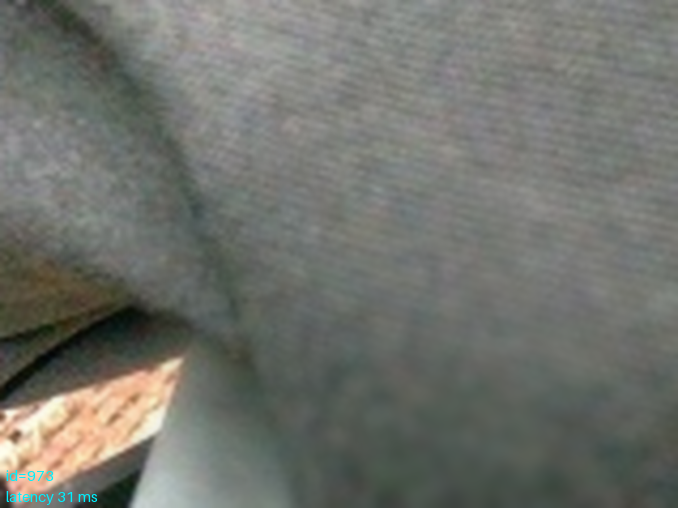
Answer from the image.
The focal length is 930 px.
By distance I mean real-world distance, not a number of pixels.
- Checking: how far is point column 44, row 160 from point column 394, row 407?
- 1.4 inches.
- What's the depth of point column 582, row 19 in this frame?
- 2.2 inches.
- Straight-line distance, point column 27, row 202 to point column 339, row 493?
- 1.4 inches.
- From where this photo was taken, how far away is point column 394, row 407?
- 2.4 inches.
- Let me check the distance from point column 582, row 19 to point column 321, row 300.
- 1.0 inches.
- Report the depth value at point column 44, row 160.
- 3.1 inches.
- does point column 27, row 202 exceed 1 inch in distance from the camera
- Yes.
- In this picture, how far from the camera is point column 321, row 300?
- 2.4 inches.
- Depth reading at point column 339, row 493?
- 2.5 inches.
